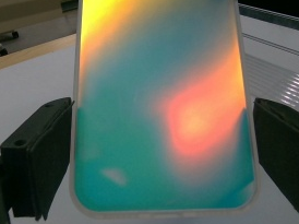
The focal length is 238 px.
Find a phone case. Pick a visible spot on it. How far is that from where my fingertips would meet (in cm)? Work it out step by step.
Where the fingertips would meet: pixel (156, 113), depth ≈ 11.4 cm
Phone case: pixel (161, 92), depth ≈ 9.6 cm
Forward = object depth - fingertip depth = 9.6 - 11.4 = -1.8 cm
Right of the fingertips ≈ 0.1 cm
Down from the fingertips ≈ -1.0 cm
Distance = √(forward² + right² + down²) = √((-1.8)² + 0.1² + (-1.0)²) = 2.1 cm
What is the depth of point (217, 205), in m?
0.085
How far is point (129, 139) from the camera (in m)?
0.093
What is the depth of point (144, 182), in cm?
8.8
